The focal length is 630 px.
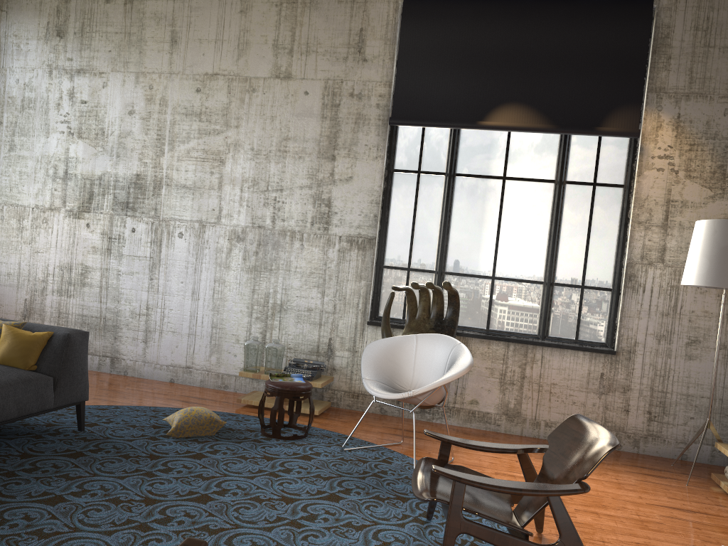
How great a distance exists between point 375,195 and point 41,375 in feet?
11.9

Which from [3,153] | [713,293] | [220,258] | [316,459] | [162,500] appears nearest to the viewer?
[162,500]

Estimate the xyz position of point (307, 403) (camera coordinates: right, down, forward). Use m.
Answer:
(-0.58, 1.14, 6.51)

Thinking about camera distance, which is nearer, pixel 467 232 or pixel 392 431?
pixel 392 431

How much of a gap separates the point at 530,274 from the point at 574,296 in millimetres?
482

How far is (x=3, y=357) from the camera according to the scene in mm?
4567

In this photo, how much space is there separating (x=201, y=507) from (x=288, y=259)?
3554 mm

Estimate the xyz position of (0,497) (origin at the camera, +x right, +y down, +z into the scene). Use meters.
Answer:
(-2.10, 1.18, 3.64)

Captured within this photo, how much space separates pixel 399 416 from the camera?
668 cm

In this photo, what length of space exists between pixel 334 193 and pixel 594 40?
3.00 m

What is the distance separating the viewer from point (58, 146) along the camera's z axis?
7.51 m

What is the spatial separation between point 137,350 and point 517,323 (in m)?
4.31

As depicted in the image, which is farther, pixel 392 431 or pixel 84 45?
pixel 84 45

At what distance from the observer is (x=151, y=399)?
250 inches

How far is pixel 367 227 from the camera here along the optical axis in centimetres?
672

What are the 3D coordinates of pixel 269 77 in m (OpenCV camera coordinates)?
(-1.04, -2.38, 6.93)

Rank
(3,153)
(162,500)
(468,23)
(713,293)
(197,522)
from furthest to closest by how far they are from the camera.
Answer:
(3,153) > (468,23) > (713,293) > (162,500) > (197,522)

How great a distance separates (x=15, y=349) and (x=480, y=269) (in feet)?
14.1

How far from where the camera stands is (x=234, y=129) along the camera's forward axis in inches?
276

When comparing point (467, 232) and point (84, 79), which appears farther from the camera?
point (84, 79)

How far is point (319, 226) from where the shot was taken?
22.4 ft

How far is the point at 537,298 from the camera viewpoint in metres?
6.46

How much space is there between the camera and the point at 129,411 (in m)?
5.80
